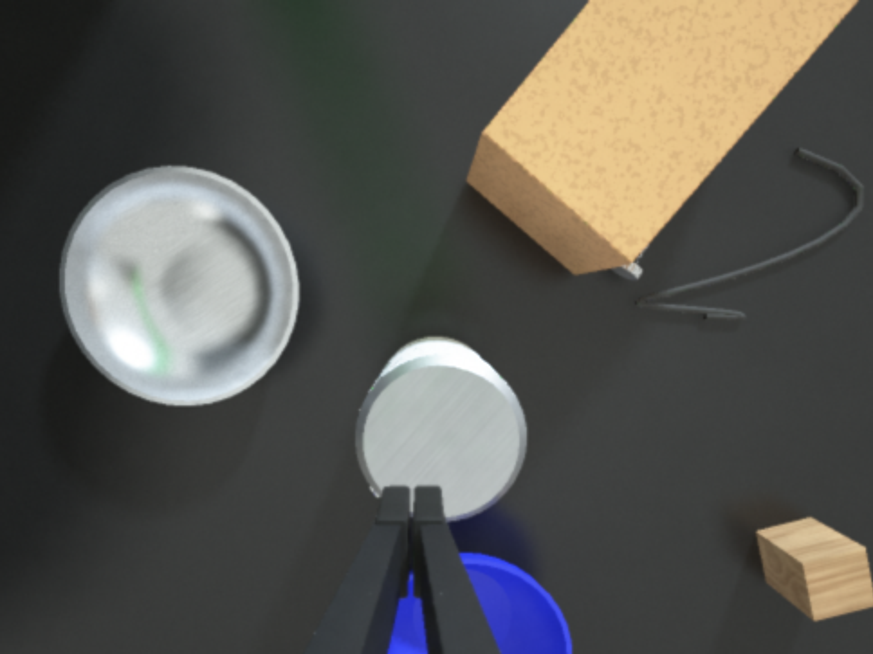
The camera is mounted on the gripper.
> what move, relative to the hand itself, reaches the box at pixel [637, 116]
10.1 cm right; 14.7 cm up; 9.0 cm forward
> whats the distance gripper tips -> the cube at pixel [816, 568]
29.3 cm
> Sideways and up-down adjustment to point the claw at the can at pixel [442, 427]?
1.1 cm right; 0.9 cm up
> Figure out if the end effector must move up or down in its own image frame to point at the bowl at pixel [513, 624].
down
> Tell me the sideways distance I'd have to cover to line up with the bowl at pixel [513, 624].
6.5 cm right
